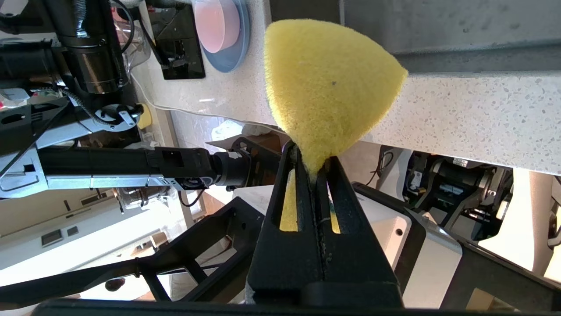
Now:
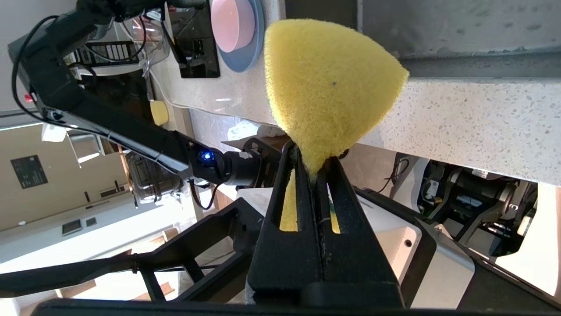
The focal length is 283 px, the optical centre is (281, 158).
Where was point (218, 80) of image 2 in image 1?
[203, 80]
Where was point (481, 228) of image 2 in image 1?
[463, 215]
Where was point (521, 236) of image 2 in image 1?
[500, 220]
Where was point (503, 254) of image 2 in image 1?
[484, 238]
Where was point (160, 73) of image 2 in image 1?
[141, 74]
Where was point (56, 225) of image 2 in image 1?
[34, 236]
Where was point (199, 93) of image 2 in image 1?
[184, 94]
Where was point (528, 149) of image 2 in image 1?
[507, 138]
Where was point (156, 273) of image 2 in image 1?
[158, 276]
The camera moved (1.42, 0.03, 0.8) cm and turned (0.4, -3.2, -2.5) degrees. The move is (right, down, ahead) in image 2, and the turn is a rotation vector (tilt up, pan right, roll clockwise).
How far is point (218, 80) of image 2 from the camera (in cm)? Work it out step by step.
Same point in image 1: (203, 80)
Lens distortion: small
Corrected for the turn = (203, 80) rotated by (-0.4, 3.2, 2.5) degrees = (223, 80)
Parallax in x = 223 - 218 = 5 px, too small to triangulate
Depth ≈ 81.0 cm
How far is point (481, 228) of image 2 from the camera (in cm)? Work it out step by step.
Same point in image 1: (463, 215)
Lens distortion: small
Corrected for the turn = (463, 215) rotated by (-0.4, 3.2, 2.5) degrees = (484, 228)
Parallax in x = 484 - 481 = 3 px, too small to triangulate
Depth ≈ 104.5 cm
